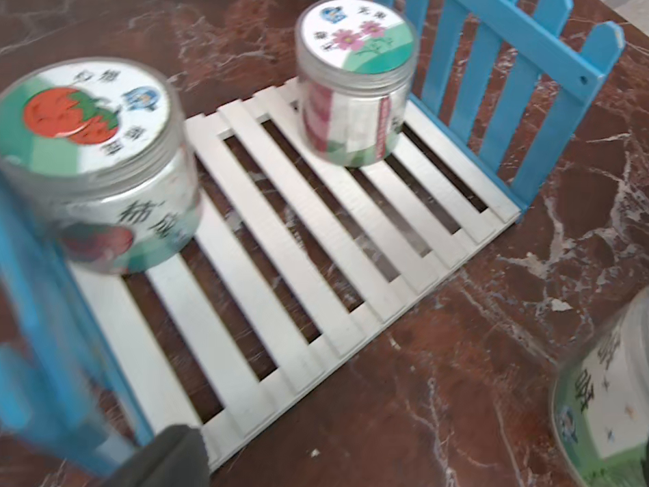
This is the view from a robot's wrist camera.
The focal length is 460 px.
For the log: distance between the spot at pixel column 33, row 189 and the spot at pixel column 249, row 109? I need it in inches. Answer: Roughly 7.0 in in a straight line.
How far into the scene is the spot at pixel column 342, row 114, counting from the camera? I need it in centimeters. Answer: About 31.2 cm from the camera.
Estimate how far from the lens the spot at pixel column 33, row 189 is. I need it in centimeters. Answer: Estimated at 24.6 cm.
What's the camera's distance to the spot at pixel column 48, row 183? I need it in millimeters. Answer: Estimated at 241 mm.
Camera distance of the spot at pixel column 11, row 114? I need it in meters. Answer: 0.256 m or so.
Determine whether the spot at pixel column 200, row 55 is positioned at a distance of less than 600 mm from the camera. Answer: Yes.
